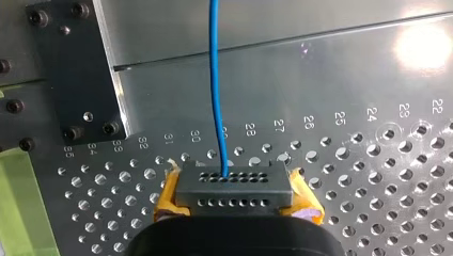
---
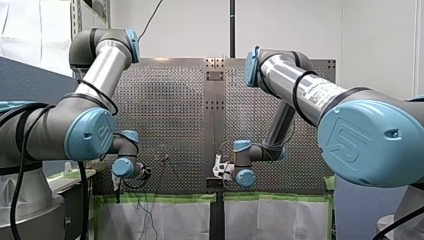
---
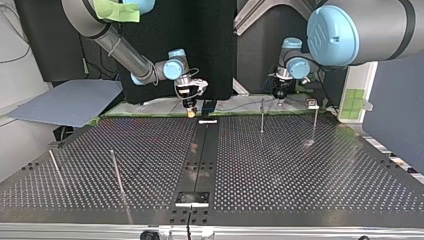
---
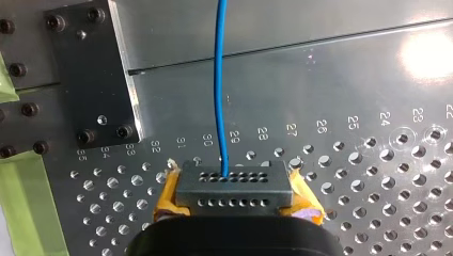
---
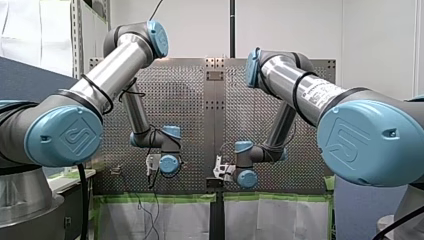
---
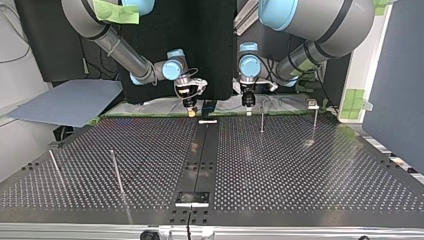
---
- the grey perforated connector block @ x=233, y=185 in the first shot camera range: 11.3cm
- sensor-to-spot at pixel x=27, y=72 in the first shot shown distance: 23.3cm
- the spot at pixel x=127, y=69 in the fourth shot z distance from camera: 22.6cm
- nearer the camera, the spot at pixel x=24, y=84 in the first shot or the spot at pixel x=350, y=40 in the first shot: the spot at pixel x=350, y=40 in the first shot
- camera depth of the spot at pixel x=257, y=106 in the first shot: 21.9cm
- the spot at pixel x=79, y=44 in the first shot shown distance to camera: 21.8cm
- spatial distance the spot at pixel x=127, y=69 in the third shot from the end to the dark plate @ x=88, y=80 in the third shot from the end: 3.0cm
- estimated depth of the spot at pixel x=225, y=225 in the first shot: 8.1cm
